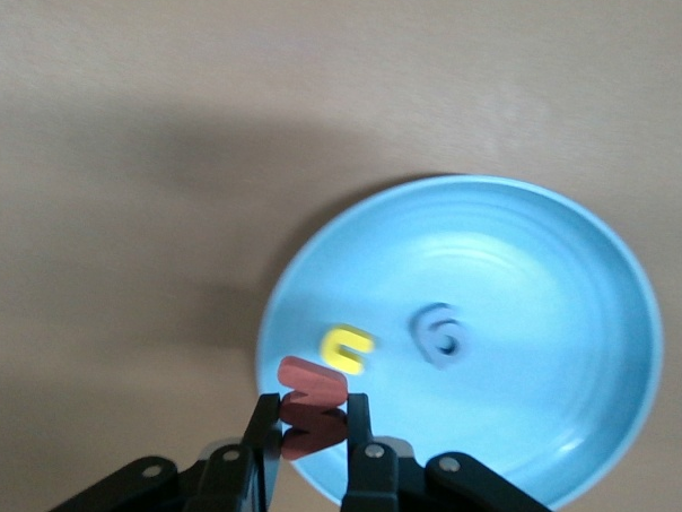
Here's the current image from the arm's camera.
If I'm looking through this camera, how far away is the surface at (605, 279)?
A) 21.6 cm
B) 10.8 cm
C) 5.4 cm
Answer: A
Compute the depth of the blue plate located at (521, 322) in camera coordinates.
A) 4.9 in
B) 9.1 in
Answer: B
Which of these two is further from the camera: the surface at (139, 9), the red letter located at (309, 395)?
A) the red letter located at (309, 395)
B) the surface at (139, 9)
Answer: B
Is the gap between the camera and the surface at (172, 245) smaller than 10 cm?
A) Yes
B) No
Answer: B
